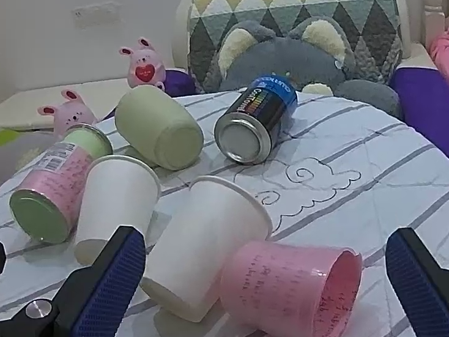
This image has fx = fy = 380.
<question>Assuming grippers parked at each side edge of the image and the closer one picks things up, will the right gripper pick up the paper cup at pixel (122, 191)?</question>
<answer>no</answer>
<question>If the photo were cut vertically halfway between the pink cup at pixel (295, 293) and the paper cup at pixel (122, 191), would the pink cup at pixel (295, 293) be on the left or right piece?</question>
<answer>right</answer>
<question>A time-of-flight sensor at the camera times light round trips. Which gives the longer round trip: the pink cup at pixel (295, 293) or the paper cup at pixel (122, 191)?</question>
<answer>the paper cup</answer>
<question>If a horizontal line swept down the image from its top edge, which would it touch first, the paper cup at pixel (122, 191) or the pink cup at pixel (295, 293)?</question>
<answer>the paper cup</answer>
